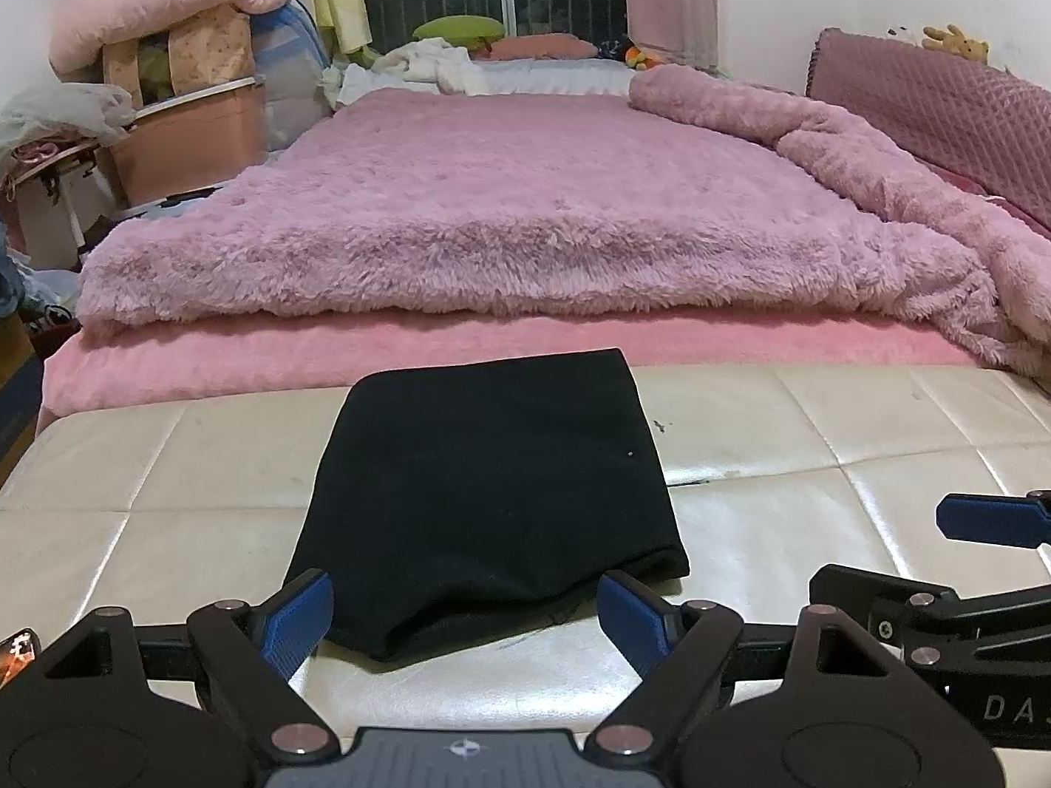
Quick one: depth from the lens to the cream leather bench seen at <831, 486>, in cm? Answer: around 36.4 cm
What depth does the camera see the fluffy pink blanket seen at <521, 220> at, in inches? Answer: around 20.5 in
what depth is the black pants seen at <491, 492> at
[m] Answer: around 0.349 m
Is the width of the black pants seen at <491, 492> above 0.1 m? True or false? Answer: true
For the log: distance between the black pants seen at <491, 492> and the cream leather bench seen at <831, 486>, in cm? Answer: around 27.1 cm
